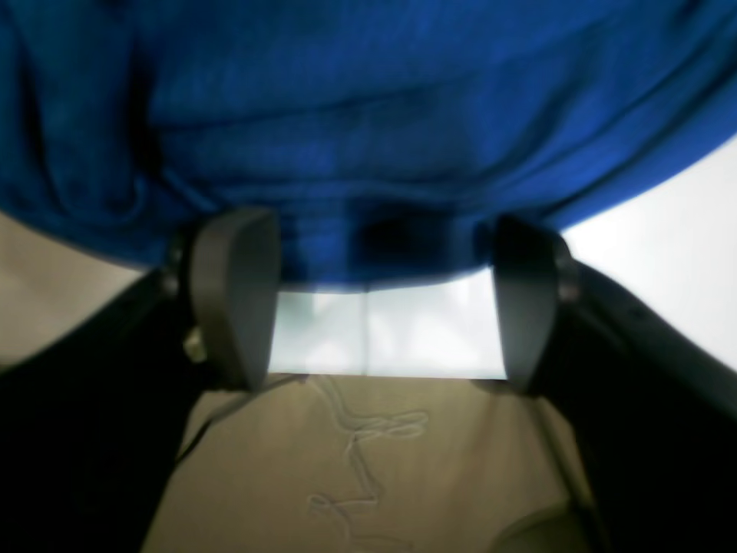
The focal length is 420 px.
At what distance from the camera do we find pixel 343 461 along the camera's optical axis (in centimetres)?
119.0

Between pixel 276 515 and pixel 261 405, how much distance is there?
1.388ft

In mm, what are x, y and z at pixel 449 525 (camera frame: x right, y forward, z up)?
(249, 1279, -764)

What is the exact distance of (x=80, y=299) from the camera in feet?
0.580

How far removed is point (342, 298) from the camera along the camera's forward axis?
17.1 cm

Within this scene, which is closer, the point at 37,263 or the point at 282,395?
the point at 37,263

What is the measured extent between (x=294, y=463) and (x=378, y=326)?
3.843 ft

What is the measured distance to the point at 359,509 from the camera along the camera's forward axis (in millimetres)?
1268

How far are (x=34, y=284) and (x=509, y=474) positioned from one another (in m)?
1.270

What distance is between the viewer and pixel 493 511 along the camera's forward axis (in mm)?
1245

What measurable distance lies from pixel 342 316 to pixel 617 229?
11.7cm

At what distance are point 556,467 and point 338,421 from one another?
0.626 meters

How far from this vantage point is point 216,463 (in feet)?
3.994

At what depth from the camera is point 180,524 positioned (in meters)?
1.332

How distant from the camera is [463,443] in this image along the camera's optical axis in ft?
3.759

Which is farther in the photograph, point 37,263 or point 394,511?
point 394,511

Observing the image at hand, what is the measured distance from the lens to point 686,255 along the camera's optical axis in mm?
168

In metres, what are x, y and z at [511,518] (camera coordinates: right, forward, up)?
(0.433, 1.254, -0.732)

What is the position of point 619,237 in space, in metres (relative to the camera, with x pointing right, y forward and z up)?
(0.102, 0.169, 0.016)

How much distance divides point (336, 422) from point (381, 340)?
103.4cm

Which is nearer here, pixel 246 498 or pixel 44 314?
pixel 44 314
